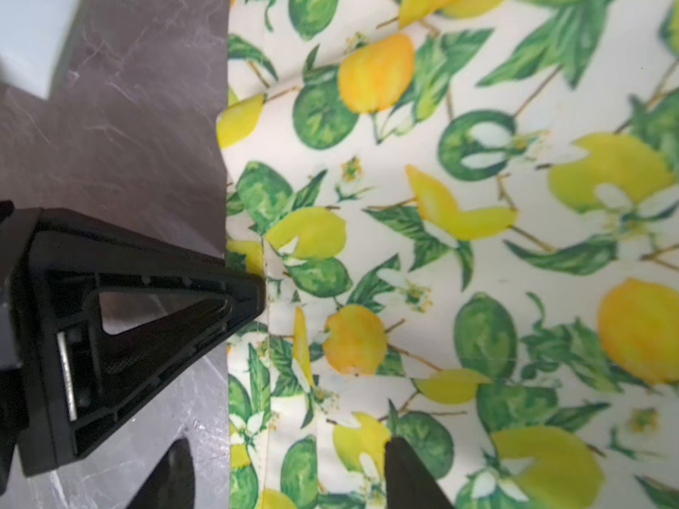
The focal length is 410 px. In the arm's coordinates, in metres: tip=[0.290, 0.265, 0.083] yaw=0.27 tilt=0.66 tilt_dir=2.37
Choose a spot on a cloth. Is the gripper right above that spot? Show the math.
Cloth: at (553, 138)
Going straight down, the gripper lands at: (337, 395)
Error right in the picture ~ 0.061 m
Error up in the picture ~ 0.070 m
Picture right, in the arm's axes = (cos(yaw), sin(yaw)) = (cos(0.27), sin(0.27)) = (0.964, 0.267)
Picture up, in the arm's axes = (-sin(yaw), cos(yaw)) = (-0.267, 0.964)
Move = error right * picture right + error up * picture up = 0.061 * (0.964, 0.267) + 0.070 * (-0.267, 0.964) = (0.040, 0.084) m
New position = tip + move = (0.290, 0.265) + (0.040, 0.084) = (0.330, 0.349) m
Distance to move = sqrt(0.040**2 + 0.084**2) = 0.093 m
Lined up (within 0.02 m)? 0.093 >= 0.02, so no
